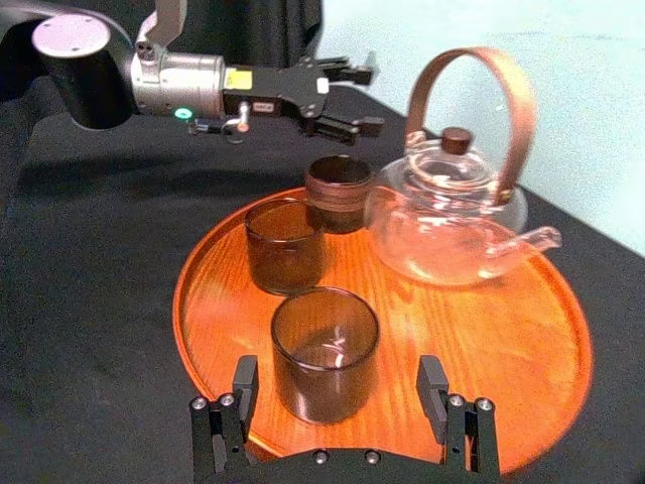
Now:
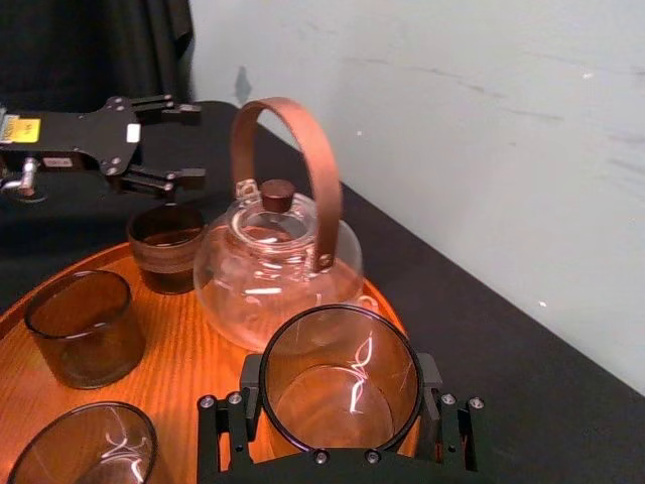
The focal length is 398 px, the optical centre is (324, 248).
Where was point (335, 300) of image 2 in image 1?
[504, 236]
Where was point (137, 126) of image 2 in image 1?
[325, 80]
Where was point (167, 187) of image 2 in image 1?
[354, 130]
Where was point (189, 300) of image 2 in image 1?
[353, 239]
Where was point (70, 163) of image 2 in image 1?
[272, 108]
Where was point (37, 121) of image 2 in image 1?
[249, 73]
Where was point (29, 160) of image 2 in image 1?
[244, 103]
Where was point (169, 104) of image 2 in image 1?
[346, 65]
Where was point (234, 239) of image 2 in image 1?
[412, 175]
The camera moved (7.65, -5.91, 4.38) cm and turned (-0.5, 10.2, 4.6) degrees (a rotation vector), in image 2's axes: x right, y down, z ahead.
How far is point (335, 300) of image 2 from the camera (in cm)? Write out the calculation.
In image 1: (504, 236)
Lens distortion: small
Corrected for the turn = (504, 236) rotated by (0.5, -10.2, -4.6) degrees = (423, 223)
Parallax in x = 423 - 335 = 88 px
Pixels from centre = 423 - 324 = 99 px
Depth = (focal length · move right - pixels from centre · move ahead) / parallax = (398 · 7.65 - 99 · 4.38) / 88 = (3044.7 - 433.62) / 88 = 2611.08 / 88 = 29.7 cm
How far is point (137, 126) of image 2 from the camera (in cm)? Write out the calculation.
In image 1: (325, 80)
Lens distortion: small
Corrected for the turn = (325, 80) rotated by (0.5, -10.2, -4.6) degrees = (239, 76)
Parallax in x = 239 - 137 = 102 px
Pixels from centre = 239 - 324 = -85 px
Depth = (focal length · move right - pixels from centre · move ahead) / parallax = (398 · 7.65 - (-85) · 4.38) / 102 = (3044.7 - (-372.3)) / 102 = 3417 / 102 = 33.5 cm
